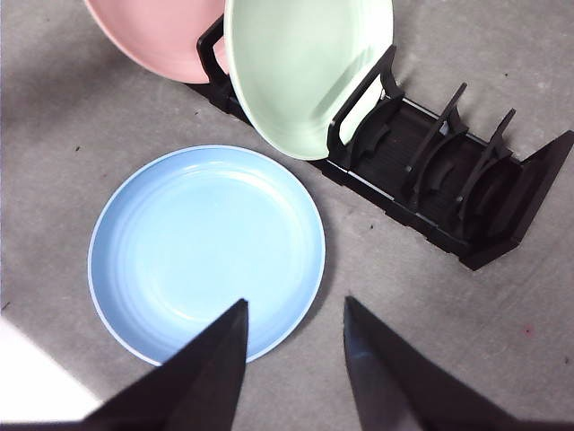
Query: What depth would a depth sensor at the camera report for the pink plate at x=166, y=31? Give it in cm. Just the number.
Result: 39.5
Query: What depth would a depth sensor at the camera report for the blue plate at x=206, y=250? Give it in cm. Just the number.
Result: 37.1
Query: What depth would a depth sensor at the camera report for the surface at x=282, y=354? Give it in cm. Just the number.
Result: 34.4
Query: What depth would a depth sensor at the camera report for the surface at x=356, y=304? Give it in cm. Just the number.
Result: 11.4
